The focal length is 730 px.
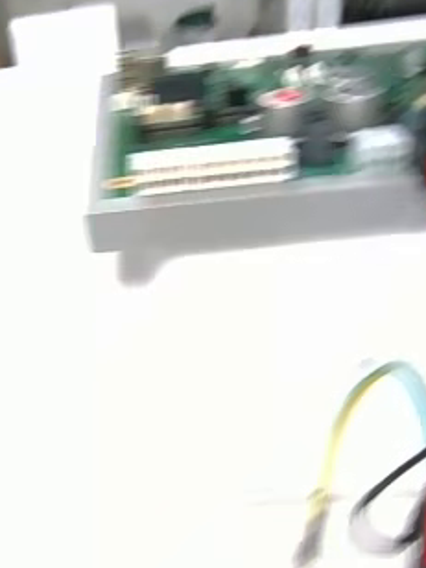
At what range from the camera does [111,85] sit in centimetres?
36.2

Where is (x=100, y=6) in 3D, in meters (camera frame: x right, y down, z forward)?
(-0.380, -0.914, 2.501)

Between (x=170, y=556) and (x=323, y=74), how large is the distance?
22.4cm

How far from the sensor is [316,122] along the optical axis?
0.922 feet

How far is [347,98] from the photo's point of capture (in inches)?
11.06

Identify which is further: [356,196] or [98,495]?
[98,495]

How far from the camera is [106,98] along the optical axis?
349 mm

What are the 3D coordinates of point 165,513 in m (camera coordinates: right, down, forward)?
(-0.021, 0.104, 0.319)

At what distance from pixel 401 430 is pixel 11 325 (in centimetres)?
24.4

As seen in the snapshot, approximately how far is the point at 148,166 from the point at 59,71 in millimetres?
766

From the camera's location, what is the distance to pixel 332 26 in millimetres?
2678

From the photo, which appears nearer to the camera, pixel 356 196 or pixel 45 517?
pixel 356 196

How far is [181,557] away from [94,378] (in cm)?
13.6

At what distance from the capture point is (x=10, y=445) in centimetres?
35.8

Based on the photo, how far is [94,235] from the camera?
252 millimetres

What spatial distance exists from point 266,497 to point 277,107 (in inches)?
6.60

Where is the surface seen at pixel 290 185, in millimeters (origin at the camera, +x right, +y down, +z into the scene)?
(25, -32, 252)

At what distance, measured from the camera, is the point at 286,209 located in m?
0.251

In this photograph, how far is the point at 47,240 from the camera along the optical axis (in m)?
0.550

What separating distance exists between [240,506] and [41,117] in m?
0.598
